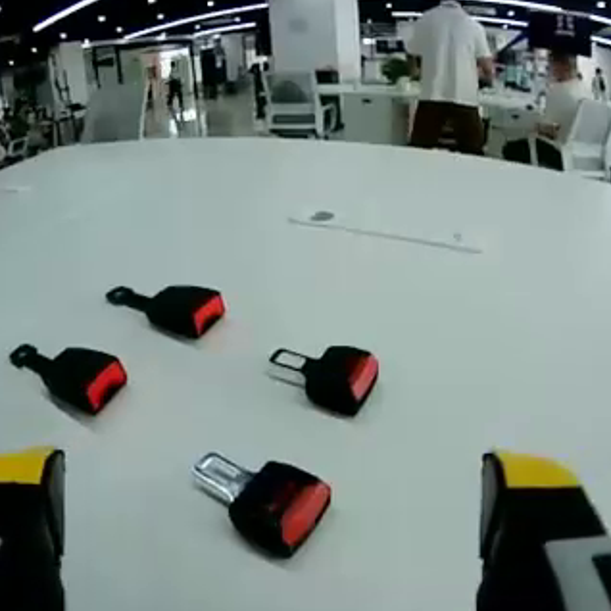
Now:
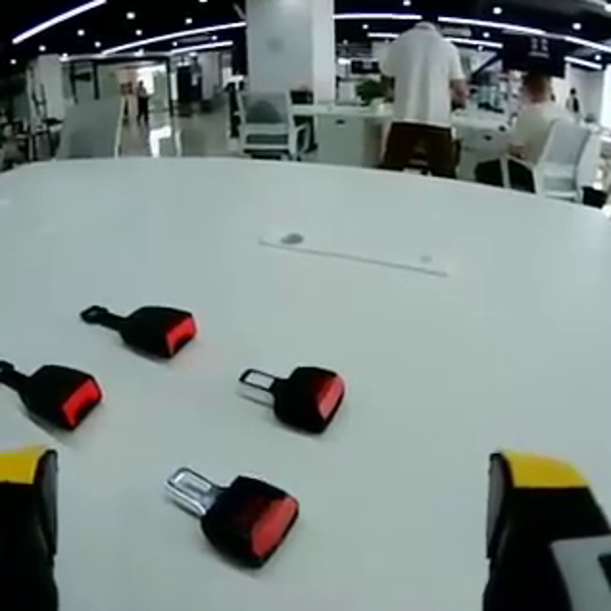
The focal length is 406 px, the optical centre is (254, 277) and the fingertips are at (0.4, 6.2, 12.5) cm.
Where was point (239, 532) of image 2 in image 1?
[268, 520]
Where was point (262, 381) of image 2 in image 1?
[293, 361]
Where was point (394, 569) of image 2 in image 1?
[428, 557]
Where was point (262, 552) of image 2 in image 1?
[292, 541]
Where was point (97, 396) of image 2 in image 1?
[122, 379]
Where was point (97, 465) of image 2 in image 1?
[122, 450]
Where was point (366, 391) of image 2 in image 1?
[398, 369]
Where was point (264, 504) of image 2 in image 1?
[295, 490]
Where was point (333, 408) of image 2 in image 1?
[366, 389]
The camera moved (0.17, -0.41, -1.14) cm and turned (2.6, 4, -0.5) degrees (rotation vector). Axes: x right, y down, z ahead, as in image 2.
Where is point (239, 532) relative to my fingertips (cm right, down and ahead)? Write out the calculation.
In image 1: (268, 520)
Lens distortion: too large to triangulate
Depth by eye ≈ 20.2 cm
Right of the camera ≈ -0.9 cm
Down from the camera ≈ 14.8 cm
From the fingertips = (right, down, depth) - fingertips = (-0.9, 14.8, 20.2) - (0.4, 6.2, 12.5) = (-1.3, 8.6, 7.7) cm
If I closed now, would that point be between the fingertips? no
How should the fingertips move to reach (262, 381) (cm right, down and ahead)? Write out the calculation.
In image 1: (293, 361)
Lens distortion: small
With the camera's turn undone = (293, 361) rotated by (-2.6, -4, 0.5) degrees = (264, 380)
Shift in x = 264 - 262 = 2 px, too small to triangulate
Depth by eye ≈ 34.9 cm
Right of the camera ≈ 0.7 cm
Down from the camera ≈ 9.1 cm
From the fingertips = (right, down, depth) - fingertips = (0.7, 9.1, 34.9) - (0.4, 6.2, 12.5) = (0.3, 2.9, 22.4) cm
If I closed now, would that point be between the fingertips? no
